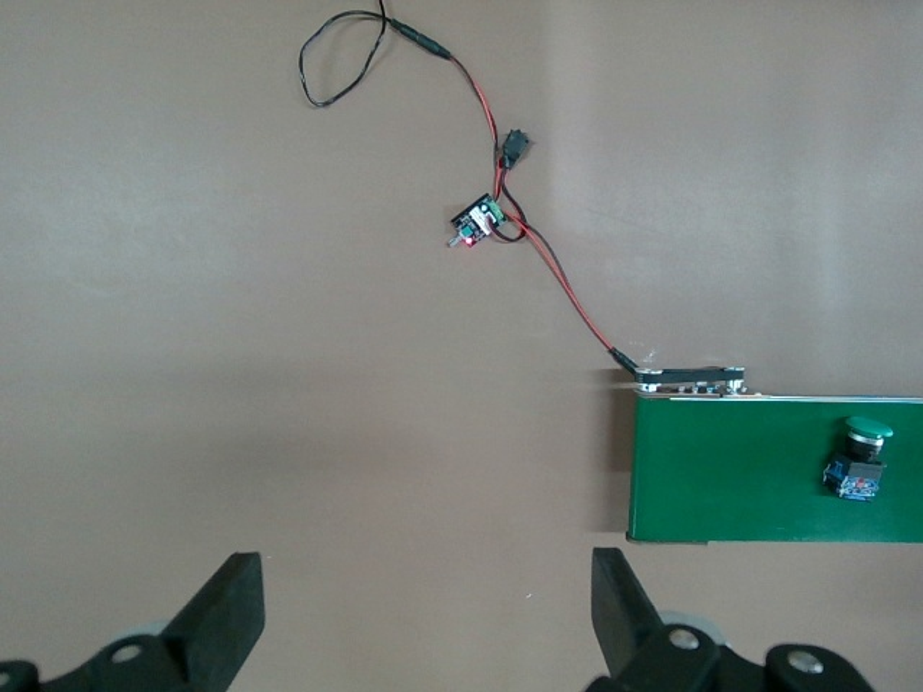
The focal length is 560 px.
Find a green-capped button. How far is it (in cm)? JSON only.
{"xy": [863, 426], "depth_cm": 54.9}
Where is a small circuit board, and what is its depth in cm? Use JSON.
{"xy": [482, 216], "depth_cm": 58.6}
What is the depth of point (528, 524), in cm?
64.2
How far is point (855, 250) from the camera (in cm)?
60.2
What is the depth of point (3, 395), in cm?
61.6
